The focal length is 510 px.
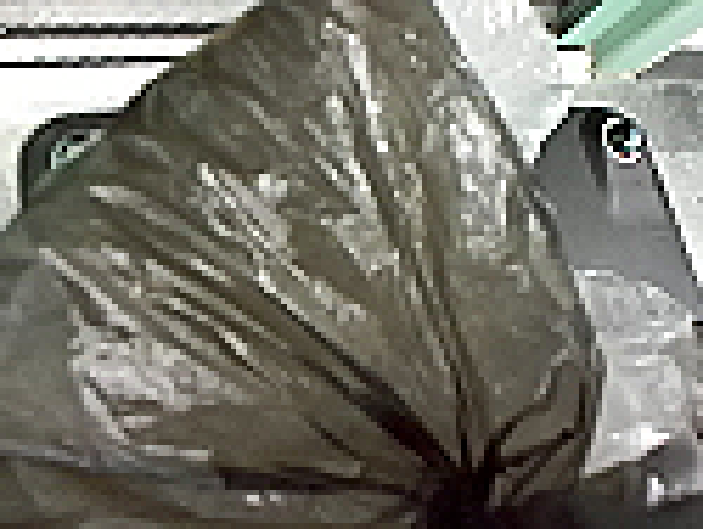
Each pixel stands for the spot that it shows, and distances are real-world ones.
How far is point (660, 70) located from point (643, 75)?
3.5 centimetres

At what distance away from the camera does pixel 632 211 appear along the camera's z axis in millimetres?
555

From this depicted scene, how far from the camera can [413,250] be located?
13.2 centimetres

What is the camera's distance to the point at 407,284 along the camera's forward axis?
131 mm

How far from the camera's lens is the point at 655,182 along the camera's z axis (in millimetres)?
574

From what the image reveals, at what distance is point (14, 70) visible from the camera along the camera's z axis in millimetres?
744

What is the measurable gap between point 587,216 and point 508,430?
47.6 cm

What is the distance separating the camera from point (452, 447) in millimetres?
130

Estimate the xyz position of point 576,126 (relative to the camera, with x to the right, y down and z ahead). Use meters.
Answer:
(0.254, -0.156, 0.554)

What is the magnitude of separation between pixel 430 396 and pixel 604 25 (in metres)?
1.015

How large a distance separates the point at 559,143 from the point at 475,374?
49.1cm

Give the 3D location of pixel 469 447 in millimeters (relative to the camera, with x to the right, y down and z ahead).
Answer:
(31, 48, 130)

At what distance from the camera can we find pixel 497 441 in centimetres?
12.7

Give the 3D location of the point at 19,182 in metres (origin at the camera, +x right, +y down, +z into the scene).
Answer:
(-0.282, -0.070, 0.465)

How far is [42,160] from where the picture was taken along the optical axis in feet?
1.541

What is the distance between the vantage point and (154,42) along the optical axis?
2.556 ft

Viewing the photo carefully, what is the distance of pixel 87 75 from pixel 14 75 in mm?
90
